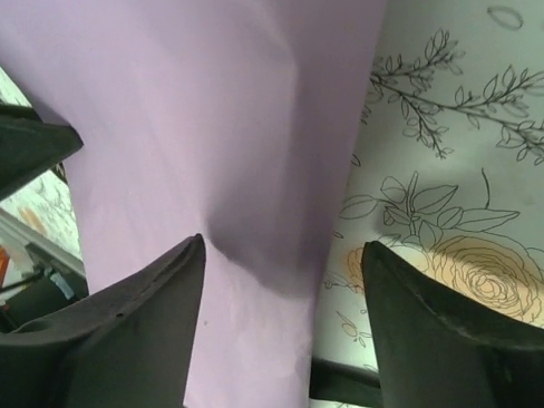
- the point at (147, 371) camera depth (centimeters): 9.3
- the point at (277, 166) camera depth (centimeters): 15.1
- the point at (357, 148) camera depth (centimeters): 14.1
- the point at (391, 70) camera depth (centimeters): 11.9
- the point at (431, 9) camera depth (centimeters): 10.3
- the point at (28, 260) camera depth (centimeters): 67.8
